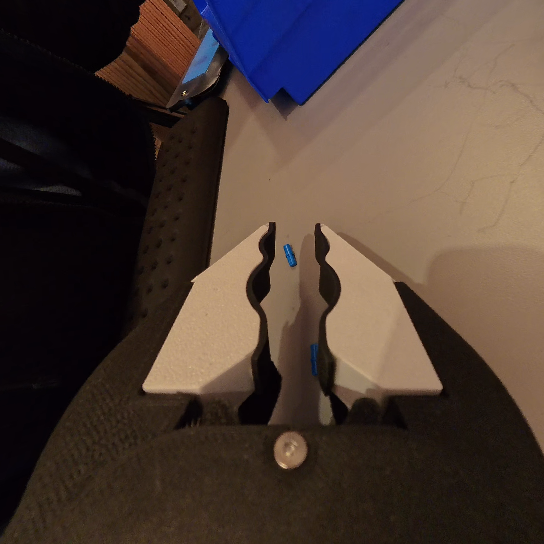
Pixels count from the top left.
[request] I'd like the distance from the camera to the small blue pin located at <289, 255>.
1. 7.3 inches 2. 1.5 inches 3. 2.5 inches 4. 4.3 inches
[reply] 1.
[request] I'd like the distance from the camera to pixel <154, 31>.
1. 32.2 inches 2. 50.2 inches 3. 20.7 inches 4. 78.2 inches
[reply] 3.
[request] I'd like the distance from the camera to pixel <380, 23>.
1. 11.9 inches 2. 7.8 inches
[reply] 2.
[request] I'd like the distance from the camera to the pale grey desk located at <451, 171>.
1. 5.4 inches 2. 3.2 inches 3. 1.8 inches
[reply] 1.
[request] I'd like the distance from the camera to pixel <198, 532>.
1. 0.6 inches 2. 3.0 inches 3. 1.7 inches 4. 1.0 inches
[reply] 3.
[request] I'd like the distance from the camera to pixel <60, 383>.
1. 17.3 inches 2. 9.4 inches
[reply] 2.
